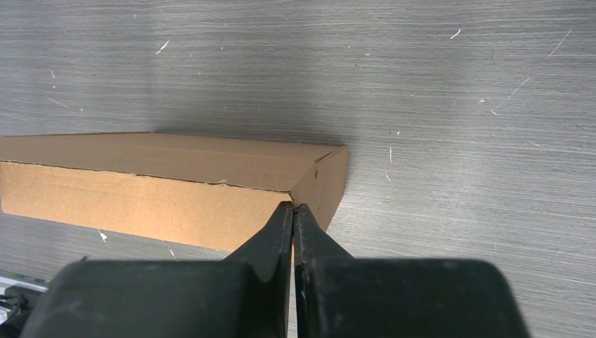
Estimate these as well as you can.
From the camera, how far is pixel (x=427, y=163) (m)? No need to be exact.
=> About 0.34 metres
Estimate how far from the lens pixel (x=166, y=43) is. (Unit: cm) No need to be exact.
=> About 40 centimetres
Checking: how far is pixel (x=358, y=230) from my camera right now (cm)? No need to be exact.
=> About 37 centimetres
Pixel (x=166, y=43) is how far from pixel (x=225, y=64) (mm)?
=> About 86 millimetres
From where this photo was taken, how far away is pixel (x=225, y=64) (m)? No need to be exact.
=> About 0.38 metres
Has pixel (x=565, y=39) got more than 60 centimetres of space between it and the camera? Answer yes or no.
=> No
